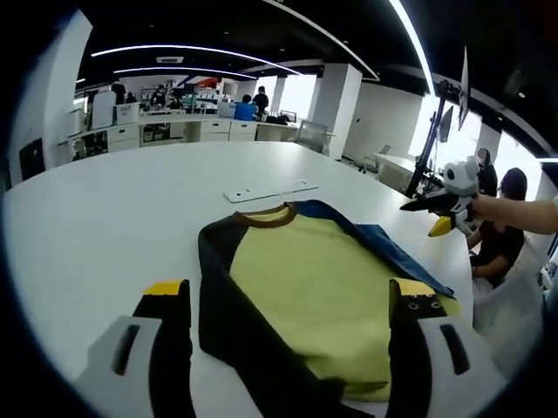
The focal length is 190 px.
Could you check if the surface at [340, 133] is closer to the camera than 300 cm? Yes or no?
No

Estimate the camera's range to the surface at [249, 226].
Maybe 32.8 cm.

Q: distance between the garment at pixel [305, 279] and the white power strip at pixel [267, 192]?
27.4 cm or so.

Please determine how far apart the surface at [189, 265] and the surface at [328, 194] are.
Close to 43.4 cm.

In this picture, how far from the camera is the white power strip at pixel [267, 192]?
47.1 cm, roughly.

